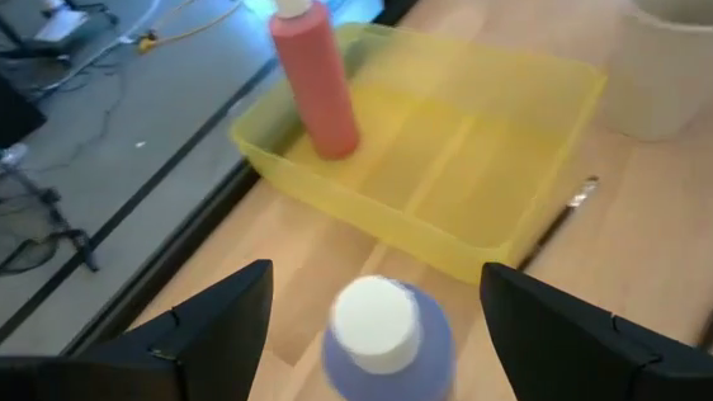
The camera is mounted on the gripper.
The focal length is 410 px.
**Question:** If this photo were mirrored side-to-side, on which side of centre would the cup be: right or left? Return JSON.
**Answer:** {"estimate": "left"}

**Question:** If only the gripper can be moved, which way, left or right, should it go in the camera image to line up with the cup? Return JSON.
**Answer:** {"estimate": "right"}

**Question:** If you pan a magnifier upward starting at the photo's bottom edge, which of the red-labelled bottle at [301, 31] or the white cap at [374, 311] does it pass over first? Return JSON.
**Answer:** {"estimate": "the white cap"}

**Question:** Calling sorted(objects, key=lambda o: o.y) on pixel coordinates with y pointing down, which is last, the cup or the purple bottle at [388, 344]? Return JSON.
**Answer:** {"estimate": "the purple bottle"}

